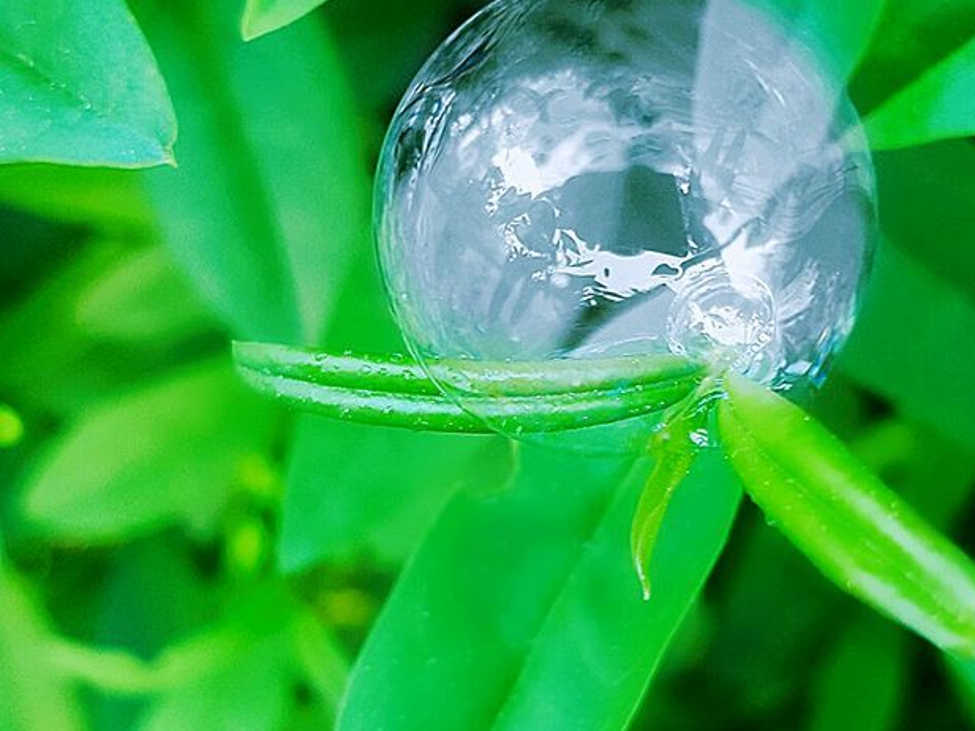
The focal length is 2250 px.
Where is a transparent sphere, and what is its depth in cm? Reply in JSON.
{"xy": [628, 182], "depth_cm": 12.0}
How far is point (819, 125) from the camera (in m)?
0.125
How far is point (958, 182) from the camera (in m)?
0.159
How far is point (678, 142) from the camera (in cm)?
12.2
